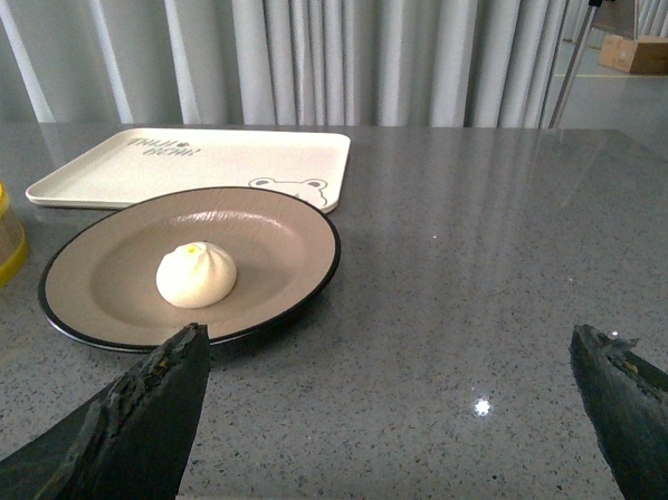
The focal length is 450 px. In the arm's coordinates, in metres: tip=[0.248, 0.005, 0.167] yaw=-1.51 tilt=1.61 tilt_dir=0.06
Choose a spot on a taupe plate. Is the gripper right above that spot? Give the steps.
Taupe plate: at (99, 296)
Spot straight below the gripper: below the picture
Error right in the picture ~ -0.191 m
Error up in the picture ~ 0.187 m
Picture right, in the arm's axes = (cos(yaw), sin(yaw)) = (cos(-1.51), sin(-1.51)) = (0.061, -0.998)
Picture up, in the arm's axes = (-sin(yaw), cos(yaw)) = (0.998, 0.061)
Move = error right * picture right + error up * picture up = -0.191 * (0.061, -0.998) + 0.187 * (0.998, 0.061) = (0.175, 0.202) m
New position = tip + move = (0.248, 0.005) + (0.175, 0.202) = (0.423, 0.207) m
Length of the move = sqrt(0.175**2 + 0.202**2) = 0.267 m
Lined up (within 0.02 m)? 0.267 >= 0.02, so no
